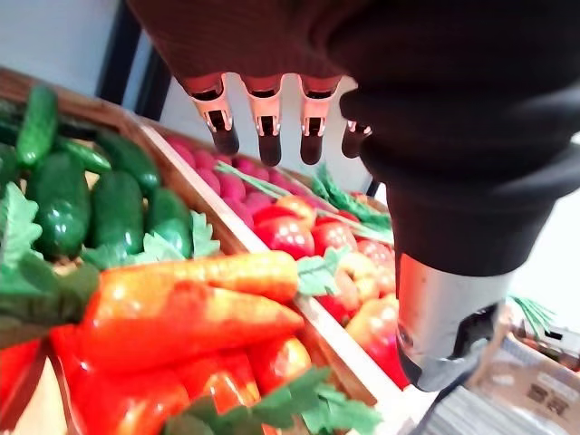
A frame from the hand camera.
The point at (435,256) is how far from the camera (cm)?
8.0 cm.

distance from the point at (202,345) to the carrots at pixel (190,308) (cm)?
2.1 cm

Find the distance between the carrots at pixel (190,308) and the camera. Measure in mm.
Its depth is about 141 mm.

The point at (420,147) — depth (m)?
Maybe 0.060 m.

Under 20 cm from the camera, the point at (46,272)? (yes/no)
yes

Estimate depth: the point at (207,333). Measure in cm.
Its depth is about 14.3 cm.

